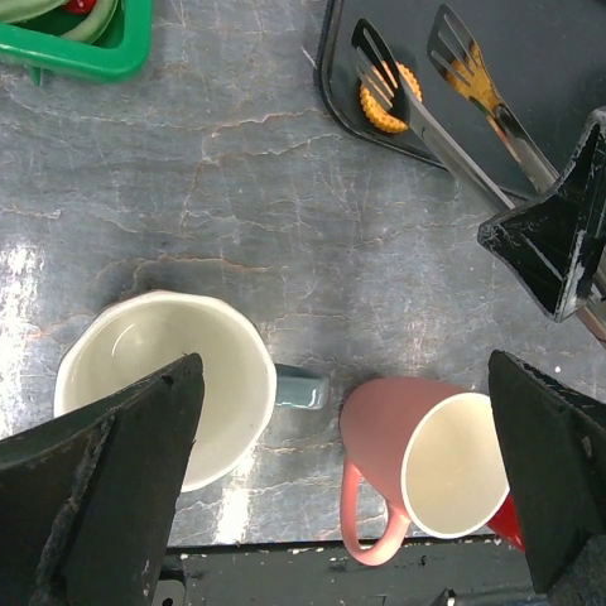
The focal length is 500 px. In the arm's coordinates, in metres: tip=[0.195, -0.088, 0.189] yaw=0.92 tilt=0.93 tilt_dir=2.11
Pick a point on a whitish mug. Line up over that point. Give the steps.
Whitish mug: pixel (142, 361)
Spot straight below the gripper: (272, 346)
Error right in the image ~ -0.046 m
Error up in the image ~ -0.017 m
Image right, in the arm's axes = (cos(yaw), sin(yaw)) = (cos(0.92), sin(0.92)) = (0.606, 0.796)
Image up, in the arm's axes = (-sin(yaw), cos(yaw)) = (-0.796, 0.606)
Move = error right * image right + error up * image up = -0.046 * (0.606, 0.796) + (-0.017) * (-0.796, 0.606) = (-0.014, -0.047) m
Goal = tip + move = (0.195, -0.088) + (-0.014, -0.047) = (0.181, -0.135) m
Length of the move = sqrt((-0.014)**2 + (-0.047)**2) = 0.049 m
Lined up to begin with (within 0.02 m)? 0.049 >= 0.02, so no
